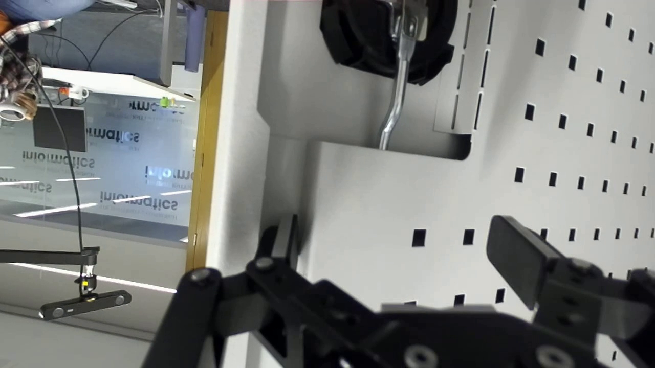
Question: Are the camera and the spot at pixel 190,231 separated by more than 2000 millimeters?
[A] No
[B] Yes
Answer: B

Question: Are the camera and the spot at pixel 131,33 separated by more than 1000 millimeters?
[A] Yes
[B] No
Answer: A

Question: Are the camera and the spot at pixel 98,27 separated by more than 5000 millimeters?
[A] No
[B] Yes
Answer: A

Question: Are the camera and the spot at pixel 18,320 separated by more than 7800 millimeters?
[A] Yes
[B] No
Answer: B

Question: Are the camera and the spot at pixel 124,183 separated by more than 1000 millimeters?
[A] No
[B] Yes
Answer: B

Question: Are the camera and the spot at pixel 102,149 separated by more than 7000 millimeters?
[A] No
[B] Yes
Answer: A

